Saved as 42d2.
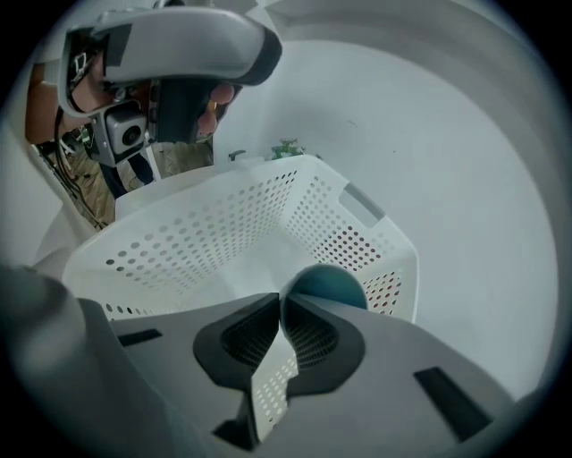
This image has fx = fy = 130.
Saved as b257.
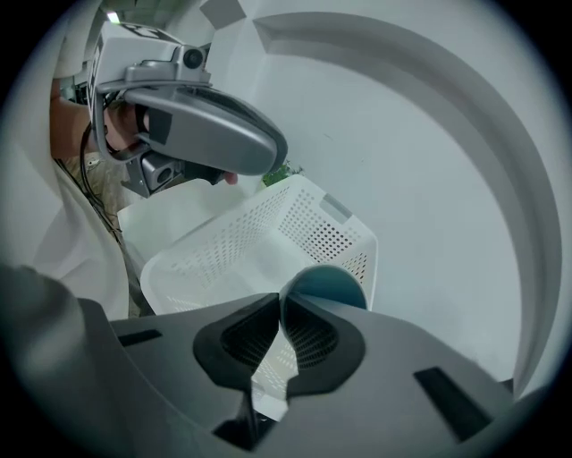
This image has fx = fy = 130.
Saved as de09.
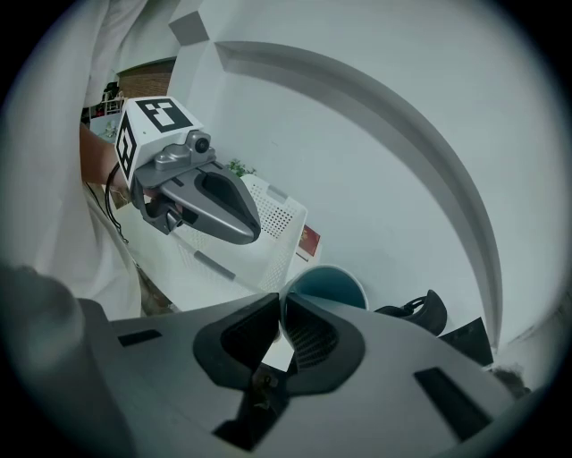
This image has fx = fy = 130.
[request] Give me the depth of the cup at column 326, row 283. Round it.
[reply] 13 cm
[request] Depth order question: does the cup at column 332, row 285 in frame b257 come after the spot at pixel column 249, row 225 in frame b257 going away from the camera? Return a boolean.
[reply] false
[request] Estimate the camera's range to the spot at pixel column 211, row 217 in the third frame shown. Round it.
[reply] 11 cm
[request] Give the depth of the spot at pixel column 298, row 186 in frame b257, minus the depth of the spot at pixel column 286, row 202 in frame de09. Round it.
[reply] -16 cm
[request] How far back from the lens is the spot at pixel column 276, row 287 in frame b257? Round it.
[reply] 34 cm
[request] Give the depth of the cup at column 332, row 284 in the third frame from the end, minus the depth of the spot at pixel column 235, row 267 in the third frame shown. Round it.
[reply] -31 cm
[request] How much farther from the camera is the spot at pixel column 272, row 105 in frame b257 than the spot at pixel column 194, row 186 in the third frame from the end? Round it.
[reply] 45 cm
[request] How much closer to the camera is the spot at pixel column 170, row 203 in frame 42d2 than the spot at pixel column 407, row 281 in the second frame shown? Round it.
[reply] 42 cm
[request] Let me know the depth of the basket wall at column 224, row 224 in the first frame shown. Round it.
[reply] 17 cm
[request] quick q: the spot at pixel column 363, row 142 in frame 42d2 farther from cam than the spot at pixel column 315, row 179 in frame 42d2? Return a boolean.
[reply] true
